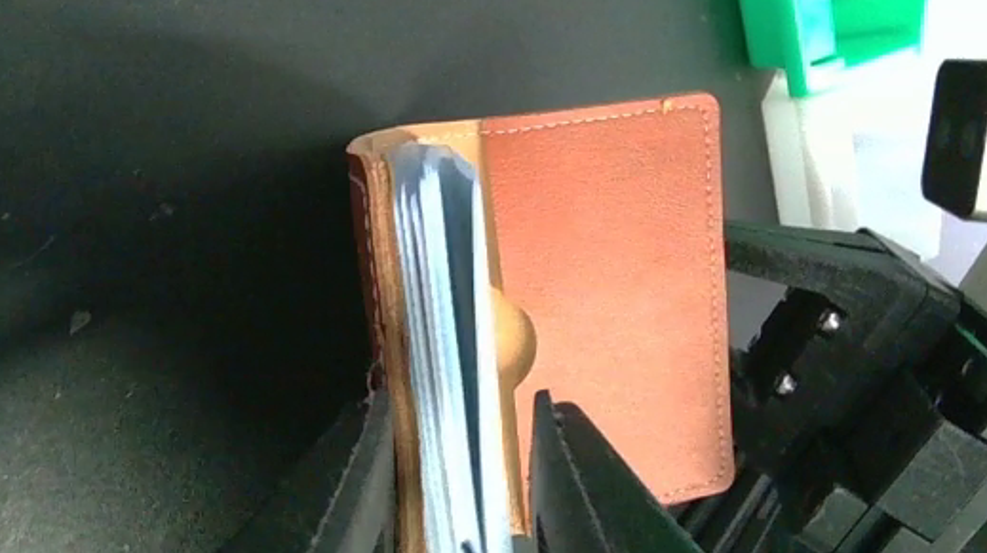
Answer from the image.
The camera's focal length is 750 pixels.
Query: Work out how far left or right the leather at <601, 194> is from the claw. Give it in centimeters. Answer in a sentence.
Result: The left/right gap between the gripper fingers and the leather at <601, 194> measures 2.8cm to the right.
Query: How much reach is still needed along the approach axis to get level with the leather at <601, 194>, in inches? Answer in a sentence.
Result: Along the gripper's pointing direction, the leather at <601, 194> lies ahead of the fingertips by 2.6in.
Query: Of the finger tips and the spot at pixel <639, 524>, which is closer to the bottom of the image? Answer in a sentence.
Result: The spot at pixel <639, 524> is closer to the bottom edge than the finger tips.
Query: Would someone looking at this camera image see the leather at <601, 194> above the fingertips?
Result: Yes.
